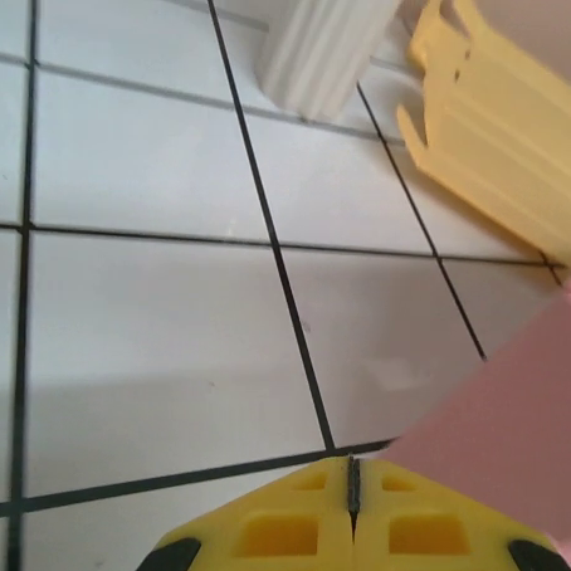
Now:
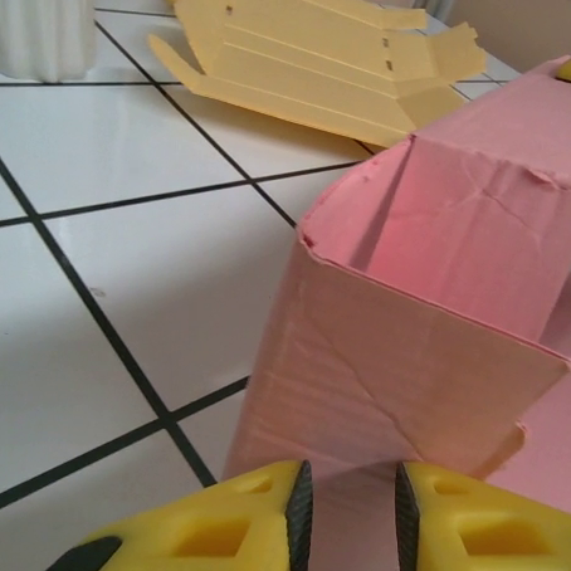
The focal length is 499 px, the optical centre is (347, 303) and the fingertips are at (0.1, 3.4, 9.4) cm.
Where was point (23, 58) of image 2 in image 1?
[298, 96]
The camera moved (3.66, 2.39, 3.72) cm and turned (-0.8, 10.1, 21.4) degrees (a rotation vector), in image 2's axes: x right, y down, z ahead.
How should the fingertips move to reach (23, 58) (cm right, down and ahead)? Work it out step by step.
Same point in image 1: (298, 96)
Lens distortion: small
Corrected for the turn = (298, 96) rotated by (0.8, -10.1, -21.4) degrees = (129, 129)
Parallax in x = 129 − 23 = 106 px
Pixels from centre = 129 − 347 = -218 px
Depth = (focal length × move right − pixels from centre × move ahead) ÷ parallax = (499 × 3.66 − (-218) × 3.72) ÷ 106 = (1826.34 − (-810.96)) ÷ 106 = 2637.3 ÷ 106 = 24.9 cm
Right of the camera ≈ -16.4 cm
Down from the camera ≈ -12.4 cm
From the fingertips = (right, down, depth) − fingertips = (-16.4, -12.4, 24.9) − (0.1, 3.4, 9.4) = (-16.5, -15.8, 15.5) cm
Between the fingers? no
